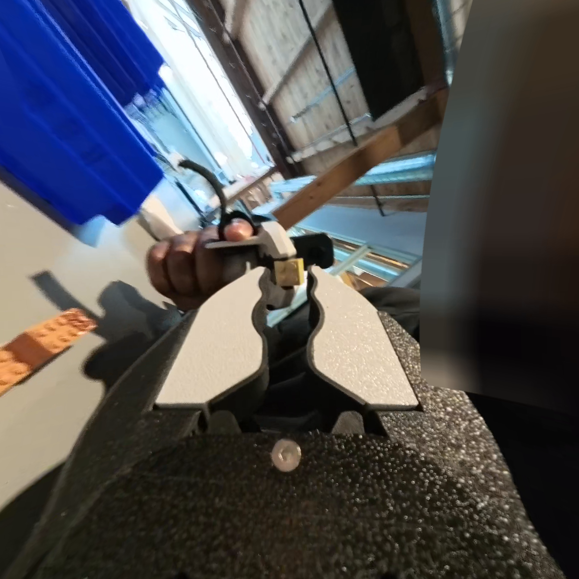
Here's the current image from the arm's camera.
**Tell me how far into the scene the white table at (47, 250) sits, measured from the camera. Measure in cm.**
18.6 cm.

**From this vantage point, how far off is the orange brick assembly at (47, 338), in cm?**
11.7 cm.

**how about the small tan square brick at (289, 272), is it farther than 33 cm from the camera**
Nope.

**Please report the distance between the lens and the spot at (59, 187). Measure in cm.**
22.5 cm.

